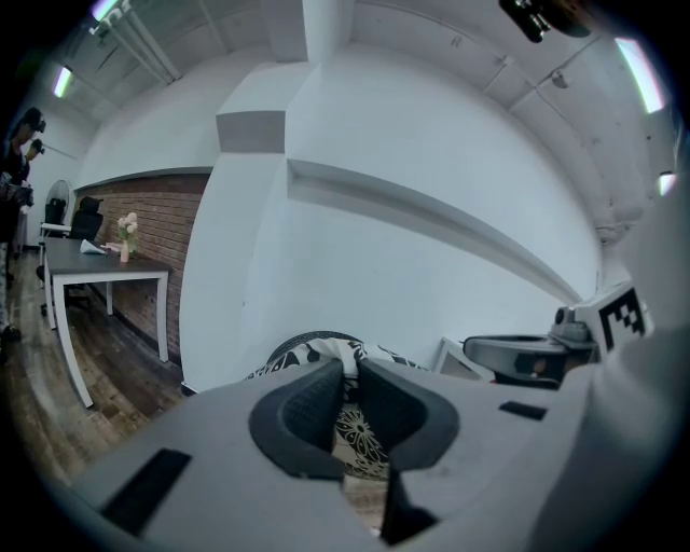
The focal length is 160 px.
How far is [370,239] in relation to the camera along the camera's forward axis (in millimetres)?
867

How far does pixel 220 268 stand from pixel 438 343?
4.215 feet

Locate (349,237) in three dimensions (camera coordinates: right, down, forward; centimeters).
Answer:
(1.2, -20.5, 85.8)

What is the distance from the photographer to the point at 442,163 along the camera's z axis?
0.725 meters

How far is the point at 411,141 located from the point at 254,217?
89.9 cm

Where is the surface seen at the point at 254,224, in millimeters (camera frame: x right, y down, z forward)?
(-410, -227, 648)

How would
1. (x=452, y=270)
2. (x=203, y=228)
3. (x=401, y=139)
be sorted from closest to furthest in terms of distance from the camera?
(x=203, y=228), (x=401, y=139), (x=452, y=270)

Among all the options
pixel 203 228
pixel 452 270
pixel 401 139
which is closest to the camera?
pixel 203 228

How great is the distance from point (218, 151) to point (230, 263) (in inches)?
29.20

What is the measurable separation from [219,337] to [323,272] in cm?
63.1

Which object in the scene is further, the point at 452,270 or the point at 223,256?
the point at 452,270

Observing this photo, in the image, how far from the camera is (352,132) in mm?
685

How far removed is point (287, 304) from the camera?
84.1cm

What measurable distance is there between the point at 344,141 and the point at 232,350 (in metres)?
1.178

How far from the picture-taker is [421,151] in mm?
714

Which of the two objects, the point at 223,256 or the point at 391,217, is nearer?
the point at 223,256

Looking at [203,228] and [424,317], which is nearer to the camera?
[203,228]

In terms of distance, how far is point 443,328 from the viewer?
0.917 metres

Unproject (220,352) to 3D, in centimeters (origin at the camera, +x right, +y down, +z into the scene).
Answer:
(-63.6, 38.2, 64.9)

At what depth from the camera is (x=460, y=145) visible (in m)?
0.735

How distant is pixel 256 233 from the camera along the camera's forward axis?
64.9 centimetres

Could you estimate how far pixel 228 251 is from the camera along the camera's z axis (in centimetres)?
64.2

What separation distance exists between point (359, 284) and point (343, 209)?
416mm
